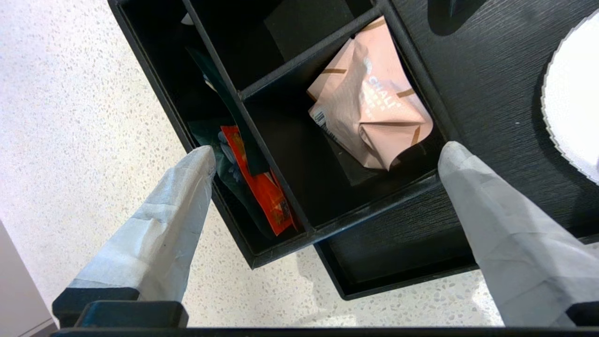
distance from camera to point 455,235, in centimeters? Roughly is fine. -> 20 centimeters.
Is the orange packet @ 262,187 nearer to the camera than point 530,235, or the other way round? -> Point 530,235.
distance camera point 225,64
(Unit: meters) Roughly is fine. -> 0.15 meters.
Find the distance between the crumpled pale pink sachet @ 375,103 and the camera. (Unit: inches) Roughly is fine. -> 6 inches.
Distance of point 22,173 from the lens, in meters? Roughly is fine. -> 0.44 meters.
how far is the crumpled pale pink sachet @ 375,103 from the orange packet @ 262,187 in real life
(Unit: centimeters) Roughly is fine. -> 7 centimeters.
